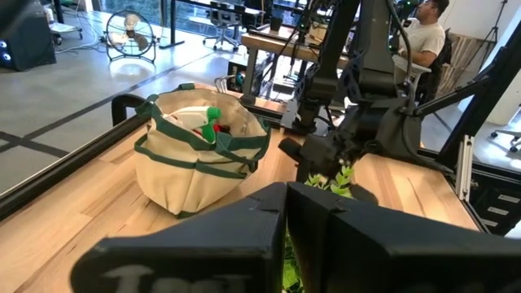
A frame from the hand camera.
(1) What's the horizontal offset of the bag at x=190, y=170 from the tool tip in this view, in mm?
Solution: 107 millimeters to the left
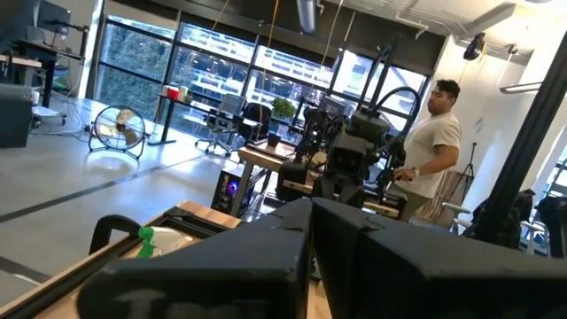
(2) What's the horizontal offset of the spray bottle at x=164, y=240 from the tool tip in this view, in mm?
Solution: 183 millimeters to the left
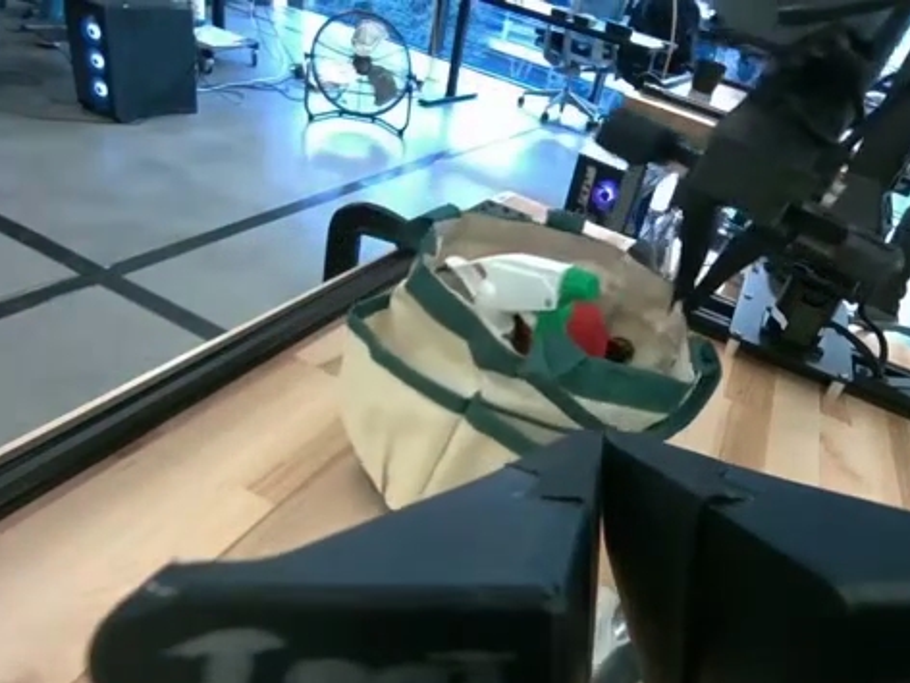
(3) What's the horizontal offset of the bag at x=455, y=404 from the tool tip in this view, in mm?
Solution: 53 millimeters to the left
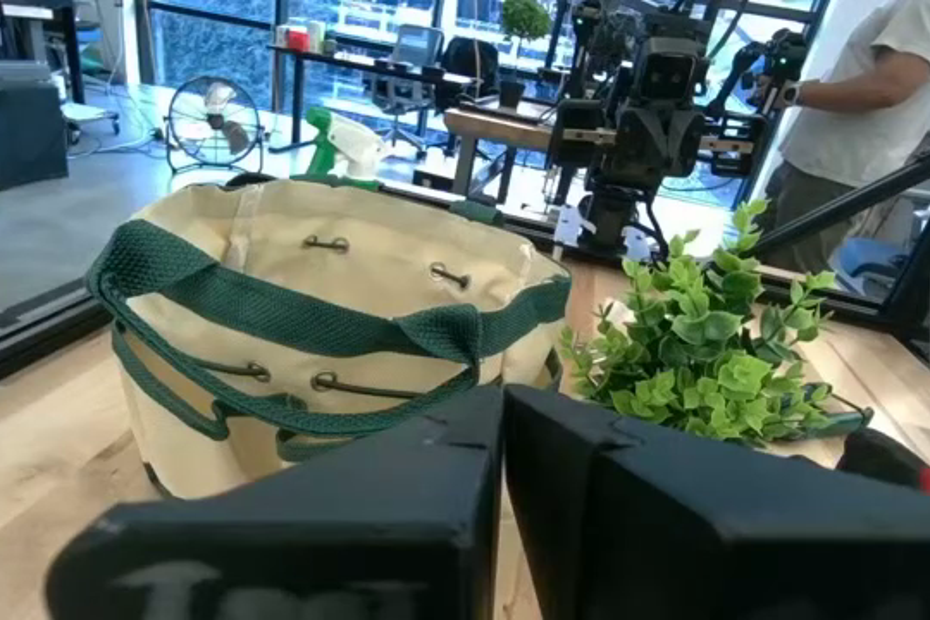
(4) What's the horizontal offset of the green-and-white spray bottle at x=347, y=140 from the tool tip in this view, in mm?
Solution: 92 millimeters to the left
